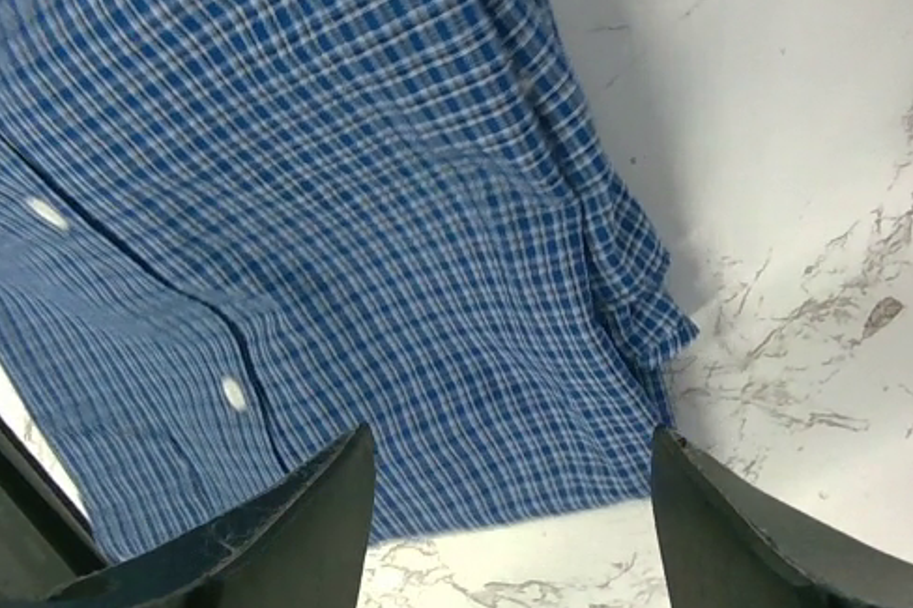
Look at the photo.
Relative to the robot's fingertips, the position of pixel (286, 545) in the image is lower.
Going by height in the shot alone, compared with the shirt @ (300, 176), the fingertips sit lower.
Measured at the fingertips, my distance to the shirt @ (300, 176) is 124 mm.
